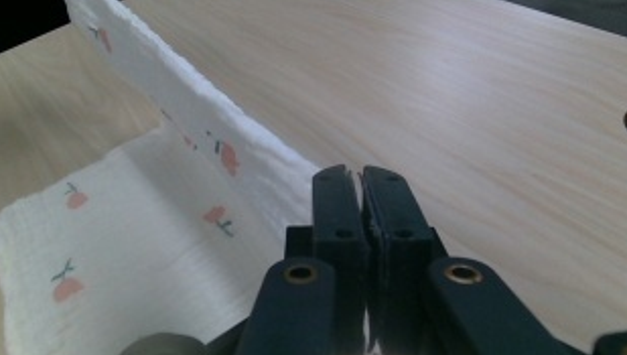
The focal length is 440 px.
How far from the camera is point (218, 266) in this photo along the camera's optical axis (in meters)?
0.256

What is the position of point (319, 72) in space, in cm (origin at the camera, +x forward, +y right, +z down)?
(37.7, 0.5, -9.0)

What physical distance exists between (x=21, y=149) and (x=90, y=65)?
0.121 meters

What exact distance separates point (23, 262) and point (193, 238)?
0.114 m

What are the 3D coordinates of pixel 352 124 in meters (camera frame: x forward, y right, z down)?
(0.324, 0.028, -0.039)

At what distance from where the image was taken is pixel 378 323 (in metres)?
0.079

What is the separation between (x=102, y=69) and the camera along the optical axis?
0.437m

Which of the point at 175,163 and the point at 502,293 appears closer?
the point at 502,293

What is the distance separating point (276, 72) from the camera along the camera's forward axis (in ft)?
1.269

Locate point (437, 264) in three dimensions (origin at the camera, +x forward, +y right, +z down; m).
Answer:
(0.072, 0.020, 0.014)

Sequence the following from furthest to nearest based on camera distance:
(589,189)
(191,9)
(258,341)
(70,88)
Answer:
(191,9)
(70,88)
(589,189)
(258,341)

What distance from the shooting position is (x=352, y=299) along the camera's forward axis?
7.8 centimetres

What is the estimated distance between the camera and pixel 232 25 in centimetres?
46.0

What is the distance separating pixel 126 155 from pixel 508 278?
0.278m

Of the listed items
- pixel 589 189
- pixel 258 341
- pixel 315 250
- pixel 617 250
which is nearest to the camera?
pixel 258 341

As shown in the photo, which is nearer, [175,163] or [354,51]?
[175,163]

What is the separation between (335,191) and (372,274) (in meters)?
0.020

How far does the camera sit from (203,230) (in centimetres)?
27.6

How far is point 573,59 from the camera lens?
33.7 centimetres

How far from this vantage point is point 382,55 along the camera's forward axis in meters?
0.379

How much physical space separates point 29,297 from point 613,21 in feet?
5.762

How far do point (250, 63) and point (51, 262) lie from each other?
22.8 centimetres

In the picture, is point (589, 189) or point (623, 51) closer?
point (589, 189)
